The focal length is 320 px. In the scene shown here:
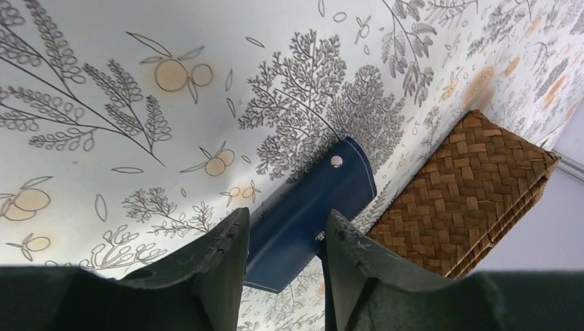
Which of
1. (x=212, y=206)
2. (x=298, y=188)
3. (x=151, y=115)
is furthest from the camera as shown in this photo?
(x=298, y=188)

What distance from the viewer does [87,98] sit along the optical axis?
95 millimetres

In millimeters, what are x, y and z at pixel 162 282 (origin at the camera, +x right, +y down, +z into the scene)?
(-25, 23, 61)

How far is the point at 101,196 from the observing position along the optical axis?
0.116 metres

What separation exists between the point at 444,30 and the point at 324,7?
101mm

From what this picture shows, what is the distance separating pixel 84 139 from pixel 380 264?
9.7 centimetres

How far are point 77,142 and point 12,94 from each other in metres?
0.021

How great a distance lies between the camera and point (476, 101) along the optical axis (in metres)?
0.296

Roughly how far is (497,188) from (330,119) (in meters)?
0.183

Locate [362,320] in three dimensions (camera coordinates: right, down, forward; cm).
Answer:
(1.5, 3.4, 6.9)

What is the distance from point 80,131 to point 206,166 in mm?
51

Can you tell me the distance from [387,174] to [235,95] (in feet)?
0.581

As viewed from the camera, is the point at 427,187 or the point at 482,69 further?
the point at 427,187

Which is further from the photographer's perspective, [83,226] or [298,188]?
[298,188]

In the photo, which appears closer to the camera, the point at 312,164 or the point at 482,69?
the point at 312,164

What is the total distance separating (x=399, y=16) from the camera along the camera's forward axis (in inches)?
6.30

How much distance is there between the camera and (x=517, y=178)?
0.262m

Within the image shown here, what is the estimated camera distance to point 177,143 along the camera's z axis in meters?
0.123

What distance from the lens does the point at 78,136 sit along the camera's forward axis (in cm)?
10.0

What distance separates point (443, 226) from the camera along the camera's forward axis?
11.15 inches

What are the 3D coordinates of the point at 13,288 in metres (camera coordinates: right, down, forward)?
(-0.029, 0.013, 0.032)

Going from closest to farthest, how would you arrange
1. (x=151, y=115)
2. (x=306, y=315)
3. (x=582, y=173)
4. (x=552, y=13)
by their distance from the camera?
1. (x=151, y=115)
2. (x=552, y=13)
3. (x=306, y=315)
4. (x=582, y=173)

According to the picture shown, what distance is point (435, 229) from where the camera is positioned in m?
0.286
